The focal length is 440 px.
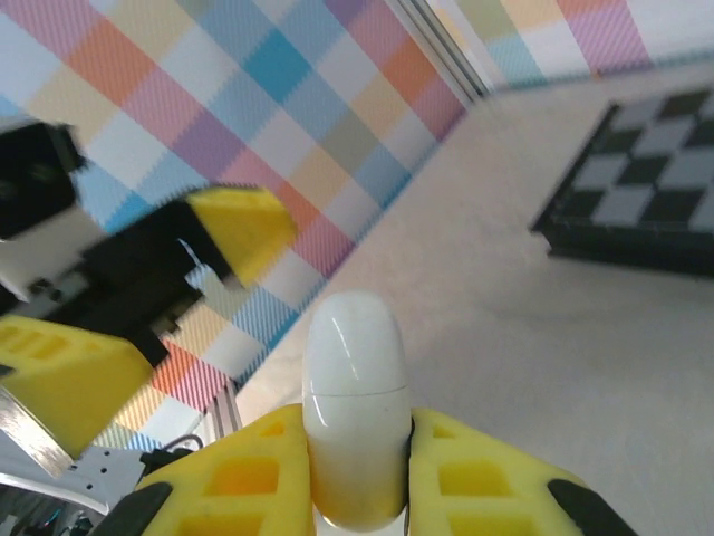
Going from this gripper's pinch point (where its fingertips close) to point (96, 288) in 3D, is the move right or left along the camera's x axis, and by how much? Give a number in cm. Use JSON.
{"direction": "left", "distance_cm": 12.7}

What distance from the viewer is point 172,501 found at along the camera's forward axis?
59 millimetres

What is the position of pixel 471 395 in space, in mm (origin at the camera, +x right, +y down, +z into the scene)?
(116, 123, 426)

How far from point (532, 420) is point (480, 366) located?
8.2cm

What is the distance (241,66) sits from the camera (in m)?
0.703

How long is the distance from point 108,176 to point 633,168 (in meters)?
0.691

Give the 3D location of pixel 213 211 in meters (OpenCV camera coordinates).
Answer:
(-0.066, -0.028, 0.211)

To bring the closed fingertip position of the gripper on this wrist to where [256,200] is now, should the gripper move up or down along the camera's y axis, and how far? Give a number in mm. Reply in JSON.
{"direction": "up", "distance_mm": 68}

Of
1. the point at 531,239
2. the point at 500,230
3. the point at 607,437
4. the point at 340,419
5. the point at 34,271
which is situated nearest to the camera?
the point at 340,419

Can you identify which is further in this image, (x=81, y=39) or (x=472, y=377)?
(x=81, y=39)

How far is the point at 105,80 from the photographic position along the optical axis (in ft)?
2.095

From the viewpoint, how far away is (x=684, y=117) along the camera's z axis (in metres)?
0.393

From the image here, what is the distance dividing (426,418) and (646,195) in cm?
38.4

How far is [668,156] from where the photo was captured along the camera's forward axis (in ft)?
1.244

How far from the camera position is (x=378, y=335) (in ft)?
0.267

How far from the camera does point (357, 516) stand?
78 millimetres

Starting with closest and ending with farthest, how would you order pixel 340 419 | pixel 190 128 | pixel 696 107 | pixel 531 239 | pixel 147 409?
1. pixel 340 419
2. pixel 696 107
3. pixel 531 239
4. pixel 190 128
5. pixel 147 409

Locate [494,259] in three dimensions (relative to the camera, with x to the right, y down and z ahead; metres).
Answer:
(0.169, -0.012, 0.519)

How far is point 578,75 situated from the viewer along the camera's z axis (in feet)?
2.143

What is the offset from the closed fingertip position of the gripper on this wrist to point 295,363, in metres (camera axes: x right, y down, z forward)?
(-0.092, 0.114, 0.606)

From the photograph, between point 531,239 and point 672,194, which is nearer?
point 672,194

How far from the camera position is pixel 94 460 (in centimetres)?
45.2

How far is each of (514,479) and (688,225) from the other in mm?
359

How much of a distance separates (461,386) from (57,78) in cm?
68.0

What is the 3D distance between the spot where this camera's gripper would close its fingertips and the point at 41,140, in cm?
18.3

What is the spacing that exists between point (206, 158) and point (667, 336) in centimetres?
65.8

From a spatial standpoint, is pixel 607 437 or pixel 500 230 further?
pixel 500 230
